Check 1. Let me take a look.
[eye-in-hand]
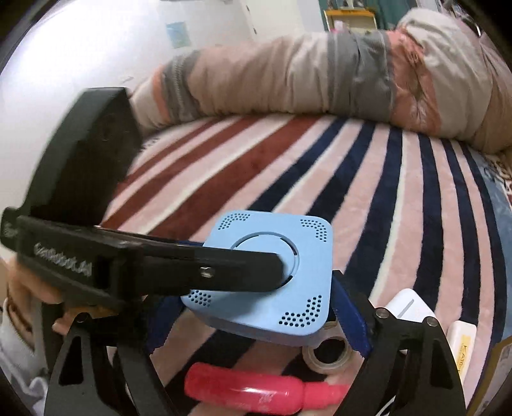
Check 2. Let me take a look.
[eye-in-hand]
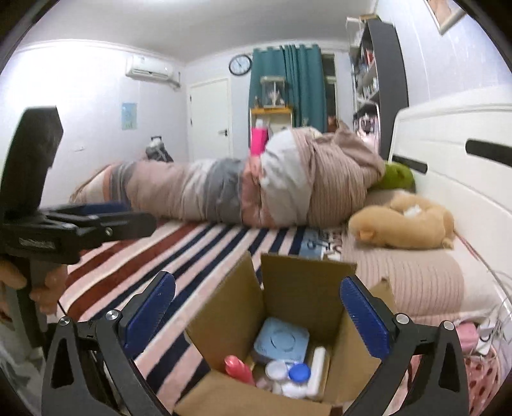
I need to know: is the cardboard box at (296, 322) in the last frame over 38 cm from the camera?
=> No.
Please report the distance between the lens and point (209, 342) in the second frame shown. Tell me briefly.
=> Roughly 17.4 cm.
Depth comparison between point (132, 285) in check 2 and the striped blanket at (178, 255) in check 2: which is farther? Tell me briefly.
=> The striped blanket at (178, 255) in check 2.
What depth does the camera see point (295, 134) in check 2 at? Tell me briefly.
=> Close to 65.1 cm.
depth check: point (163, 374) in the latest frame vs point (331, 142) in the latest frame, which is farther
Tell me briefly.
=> That's point (331, 142) in the latest frame.
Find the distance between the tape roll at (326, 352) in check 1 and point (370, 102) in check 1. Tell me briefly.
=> Roughly 45.4 cm.
